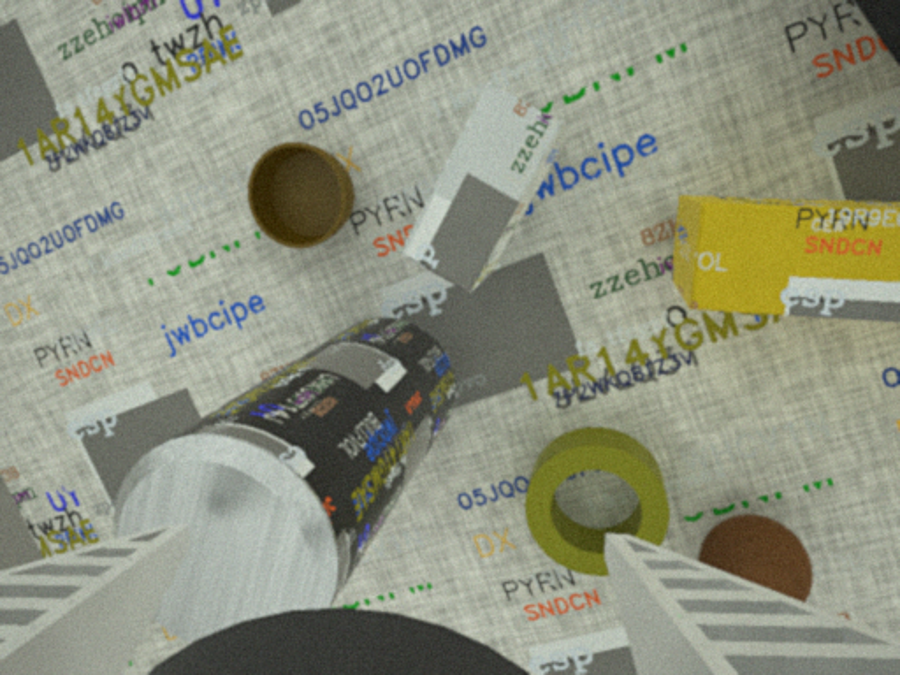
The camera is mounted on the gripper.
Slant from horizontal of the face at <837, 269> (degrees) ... 0
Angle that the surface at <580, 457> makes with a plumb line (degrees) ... 89
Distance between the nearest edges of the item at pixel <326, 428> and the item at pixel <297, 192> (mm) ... 32
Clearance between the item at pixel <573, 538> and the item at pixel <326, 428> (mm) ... 37
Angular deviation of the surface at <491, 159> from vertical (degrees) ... 90
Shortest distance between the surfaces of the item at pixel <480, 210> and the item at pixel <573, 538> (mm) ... 66
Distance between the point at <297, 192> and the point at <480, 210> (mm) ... 88
